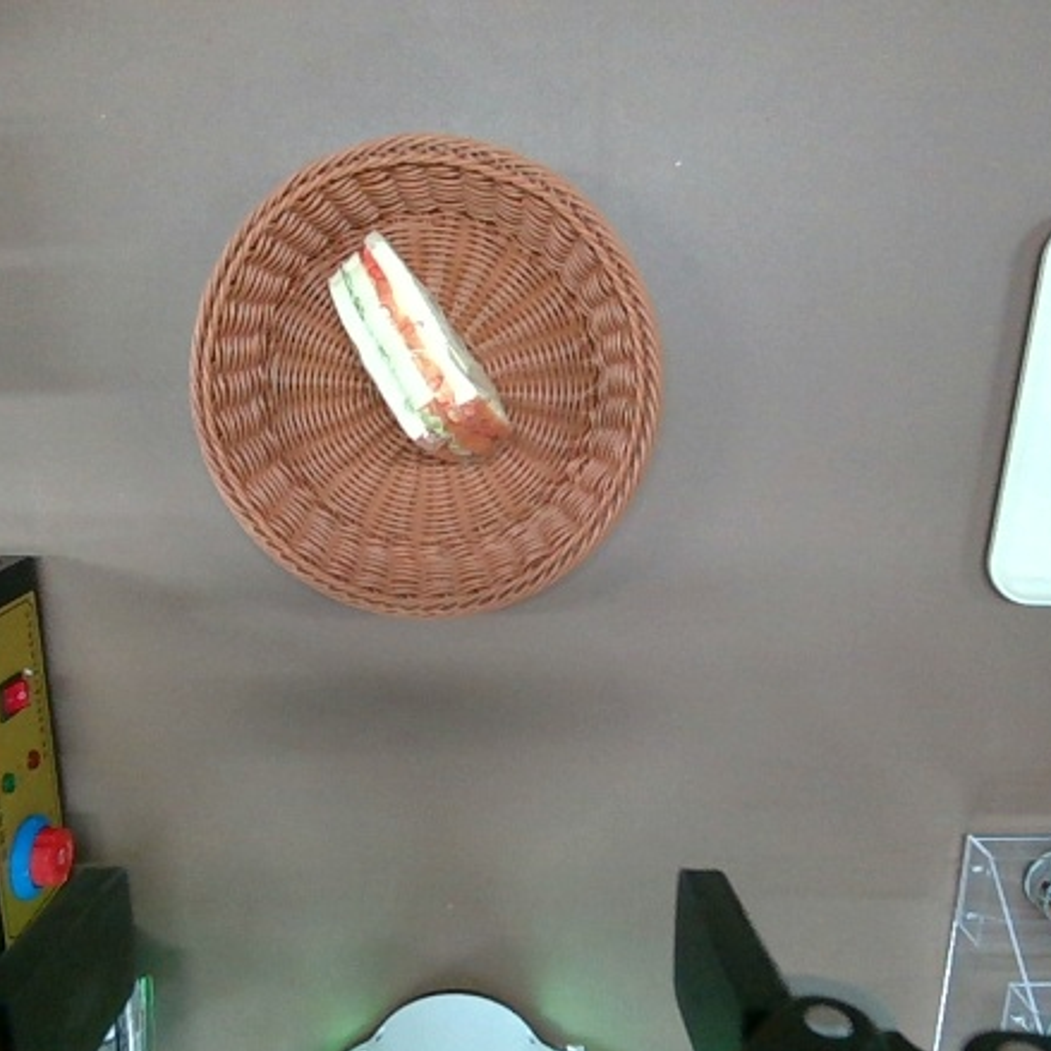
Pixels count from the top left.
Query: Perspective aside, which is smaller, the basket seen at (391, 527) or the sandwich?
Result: the sandwich
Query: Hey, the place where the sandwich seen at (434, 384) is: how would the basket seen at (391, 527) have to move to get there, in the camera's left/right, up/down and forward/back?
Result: 3.6 centimeters to the right, then 7.1 centimeters up, then 13.0 centimeters back
